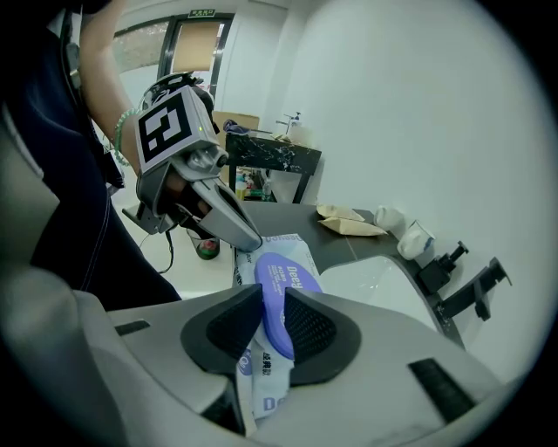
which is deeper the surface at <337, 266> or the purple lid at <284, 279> surface at <337, 266>
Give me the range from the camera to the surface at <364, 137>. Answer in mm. 417
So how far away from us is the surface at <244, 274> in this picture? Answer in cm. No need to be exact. 14
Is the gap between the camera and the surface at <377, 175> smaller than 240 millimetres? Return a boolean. False
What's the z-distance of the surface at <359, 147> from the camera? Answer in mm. 447
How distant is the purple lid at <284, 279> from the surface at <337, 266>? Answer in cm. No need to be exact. 13
